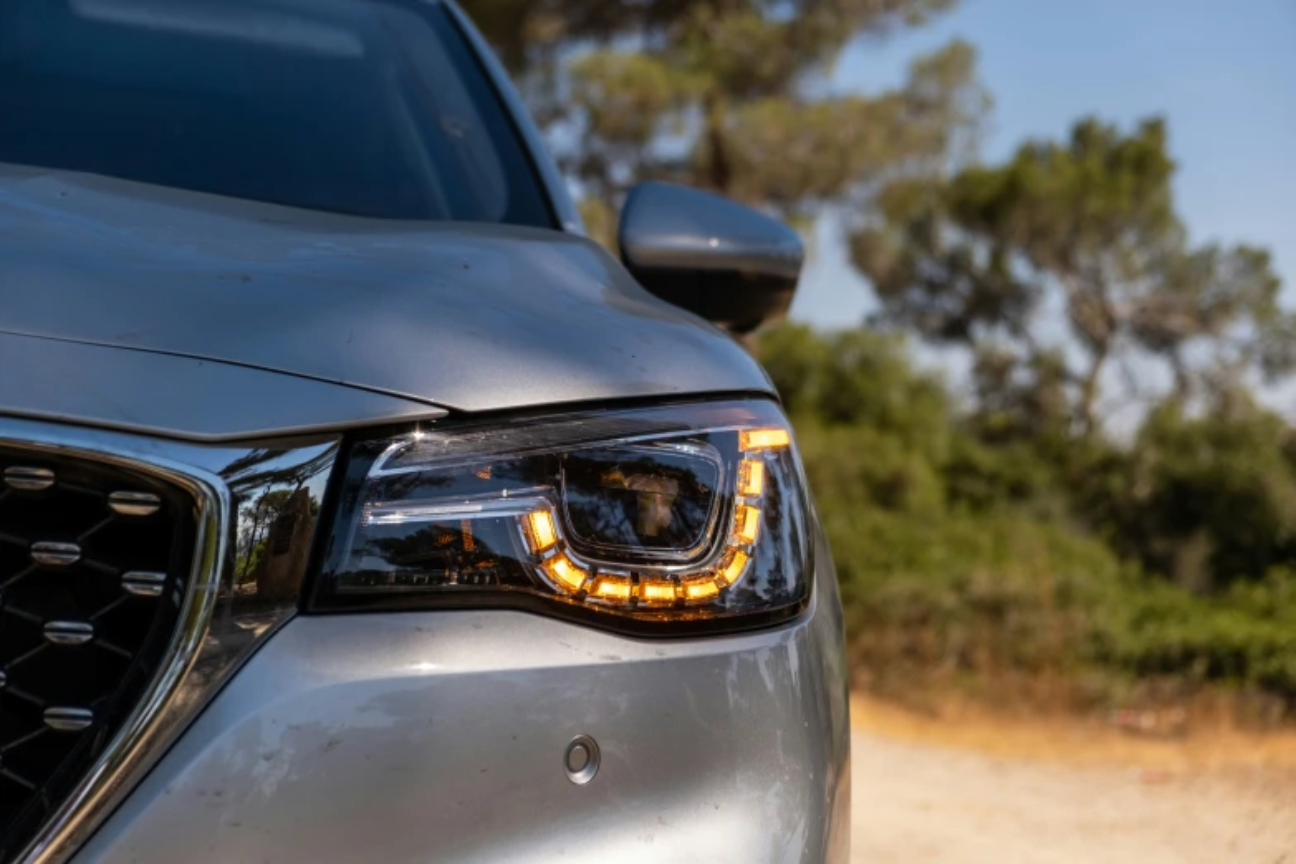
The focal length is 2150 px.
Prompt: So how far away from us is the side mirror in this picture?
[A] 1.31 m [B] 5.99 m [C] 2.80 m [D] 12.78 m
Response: [C]

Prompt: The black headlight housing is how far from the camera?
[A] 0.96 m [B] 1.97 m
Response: [B]

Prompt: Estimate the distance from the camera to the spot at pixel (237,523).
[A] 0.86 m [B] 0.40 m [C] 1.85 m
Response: [C]

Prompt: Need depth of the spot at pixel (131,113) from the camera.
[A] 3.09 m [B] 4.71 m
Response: [A]

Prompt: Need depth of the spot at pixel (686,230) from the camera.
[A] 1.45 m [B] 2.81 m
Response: [B]

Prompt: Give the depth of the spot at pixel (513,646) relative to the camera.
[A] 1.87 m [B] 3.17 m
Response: [A]

